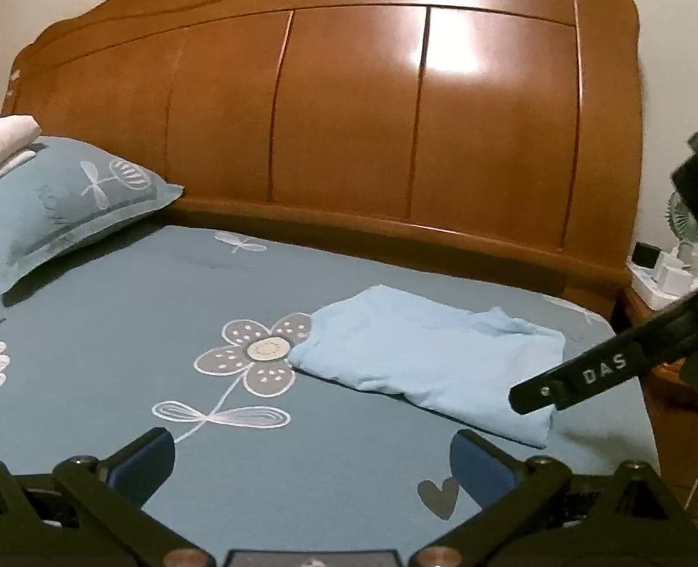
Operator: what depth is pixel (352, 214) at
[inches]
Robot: About 27.8 inches from the camera.
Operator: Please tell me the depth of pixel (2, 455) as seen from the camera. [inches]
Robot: 10.2 inches.
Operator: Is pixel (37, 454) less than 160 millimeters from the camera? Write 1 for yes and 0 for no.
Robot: 0
